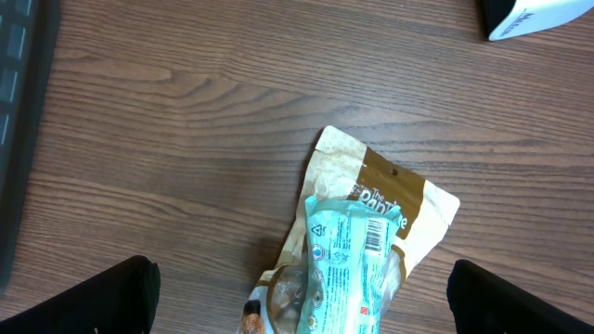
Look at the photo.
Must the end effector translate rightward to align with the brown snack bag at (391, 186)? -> yes
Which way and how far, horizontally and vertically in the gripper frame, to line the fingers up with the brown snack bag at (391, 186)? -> right 3.3 inches, down 2.4 inches
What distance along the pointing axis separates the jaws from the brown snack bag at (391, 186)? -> roughly 6.4 inches
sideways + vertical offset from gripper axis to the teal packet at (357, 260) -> right 1.9 inches, down 3.9 inches
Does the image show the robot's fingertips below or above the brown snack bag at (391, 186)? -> below
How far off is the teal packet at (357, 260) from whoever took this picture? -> roughly 9.4 inches
